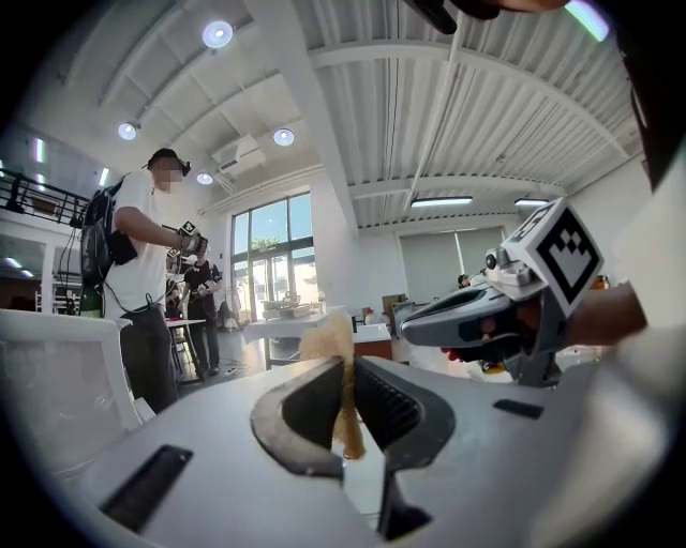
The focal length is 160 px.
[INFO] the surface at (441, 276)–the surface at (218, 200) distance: 7.83 metres
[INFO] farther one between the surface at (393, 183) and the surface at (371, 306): The surface at (371, 306)
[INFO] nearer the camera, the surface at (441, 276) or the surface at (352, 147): The surface at (352, 147)
